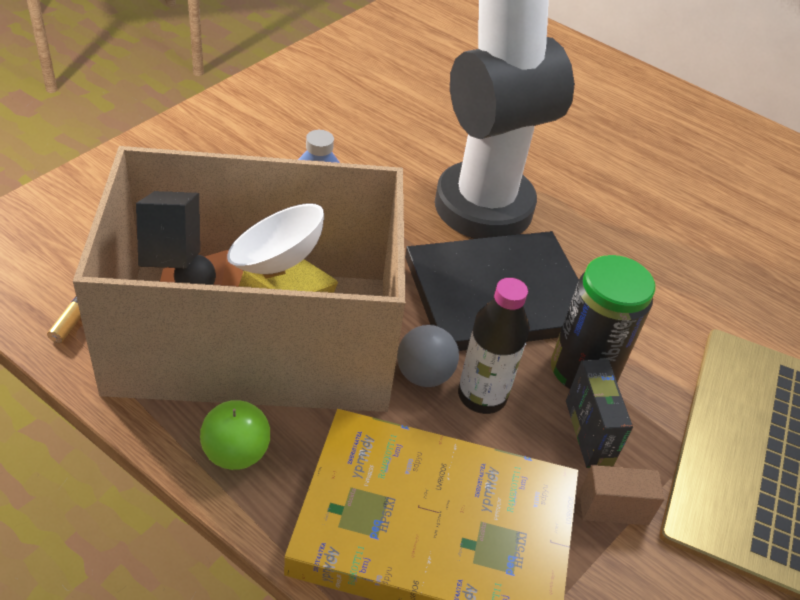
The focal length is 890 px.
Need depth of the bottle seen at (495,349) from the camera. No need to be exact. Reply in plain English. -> Approximately 878 millimeters.
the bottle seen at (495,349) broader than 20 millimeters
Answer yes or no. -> Yes
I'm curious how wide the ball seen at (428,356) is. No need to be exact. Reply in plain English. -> About 64 millimeters.
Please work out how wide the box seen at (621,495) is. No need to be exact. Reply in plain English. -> That'd be about 56 millimeters.
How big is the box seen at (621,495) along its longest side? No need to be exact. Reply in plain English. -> I make the box seen at (621,495) about 81 millimeters.
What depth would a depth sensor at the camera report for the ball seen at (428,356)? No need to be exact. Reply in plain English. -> Somewhere near 924 millimeters.
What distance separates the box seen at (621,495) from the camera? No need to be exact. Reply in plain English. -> Depth: 842 millimeters.
